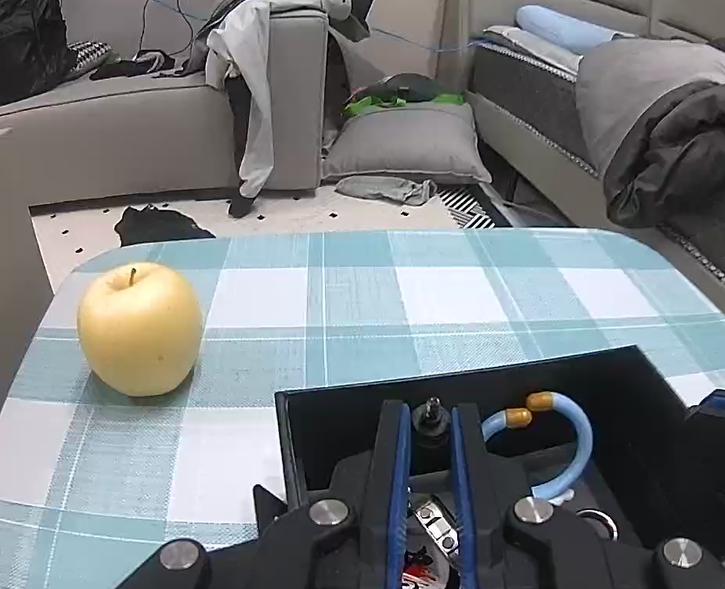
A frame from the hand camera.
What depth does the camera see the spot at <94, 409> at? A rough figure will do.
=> around 25 centimeters
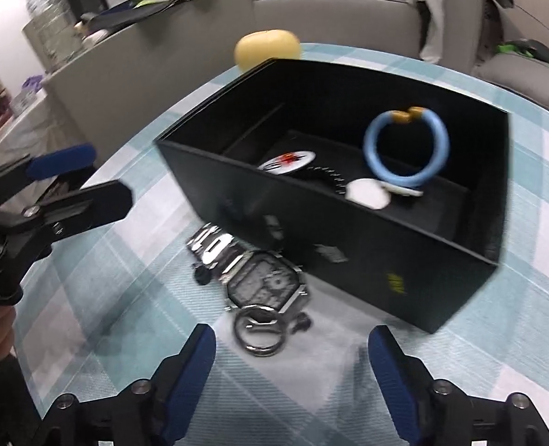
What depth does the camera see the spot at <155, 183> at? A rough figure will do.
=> around 24 centimeters
